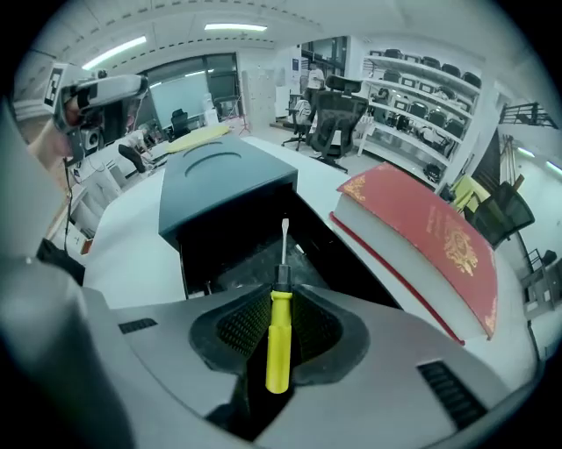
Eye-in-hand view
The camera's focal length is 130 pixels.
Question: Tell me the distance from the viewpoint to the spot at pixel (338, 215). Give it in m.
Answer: About 0.174 m.

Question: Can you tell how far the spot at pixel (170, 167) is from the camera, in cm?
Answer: About 18.4 cm.

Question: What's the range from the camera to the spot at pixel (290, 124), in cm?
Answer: About 211.1 cm.

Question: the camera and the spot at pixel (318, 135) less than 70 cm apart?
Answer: No.

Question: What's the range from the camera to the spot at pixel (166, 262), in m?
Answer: About 0.157 m.

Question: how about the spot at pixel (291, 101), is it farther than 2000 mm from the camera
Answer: Yes.

